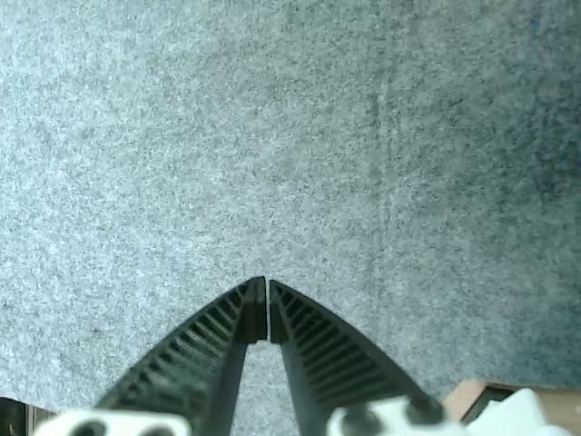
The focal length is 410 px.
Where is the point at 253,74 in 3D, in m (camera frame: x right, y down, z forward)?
(-0.023, -0.096, 0.273)

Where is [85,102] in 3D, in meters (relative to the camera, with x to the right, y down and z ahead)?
(-0.163, -0.094, 0.330)

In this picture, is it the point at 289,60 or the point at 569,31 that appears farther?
the point at 289,60

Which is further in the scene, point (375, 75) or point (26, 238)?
point (26, 238)

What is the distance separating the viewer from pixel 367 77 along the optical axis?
24.5cm

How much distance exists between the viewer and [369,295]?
24.6 cm

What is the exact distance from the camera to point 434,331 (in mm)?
231

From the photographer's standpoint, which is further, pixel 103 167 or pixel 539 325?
pixel 103 167

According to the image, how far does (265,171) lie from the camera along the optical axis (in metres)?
0.271

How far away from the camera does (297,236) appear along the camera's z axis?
0.263 m

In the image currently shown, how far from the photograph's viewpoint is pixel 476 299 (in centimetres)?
22.3

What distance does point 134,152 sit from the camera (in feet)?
1.024

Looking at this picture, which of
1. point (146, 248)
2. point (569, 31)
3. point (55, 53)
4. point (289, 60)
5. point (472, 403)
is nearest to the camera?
point (569, 31)

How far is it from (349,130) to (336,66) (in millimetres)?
40

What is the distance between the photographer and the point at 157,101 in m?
0.303

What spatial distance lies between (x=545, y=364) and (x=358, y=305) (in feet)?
0.328

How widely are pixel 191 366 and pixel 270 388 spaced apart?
19.6cm

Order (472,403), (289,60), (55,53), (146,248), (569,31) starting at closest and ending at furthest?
(569,31), (472,403), (289,60), (146,248), (55,53)

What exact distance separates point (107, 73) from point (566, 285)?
1.108ft

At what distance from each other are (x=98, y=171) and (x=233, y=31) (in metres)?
0.152

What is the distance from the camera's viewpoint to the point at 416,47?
234mm

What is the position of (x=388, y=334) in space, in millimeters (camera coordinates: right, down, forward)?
(59, 68, 242)

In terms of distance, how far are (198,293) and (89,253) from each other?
0.349 feet
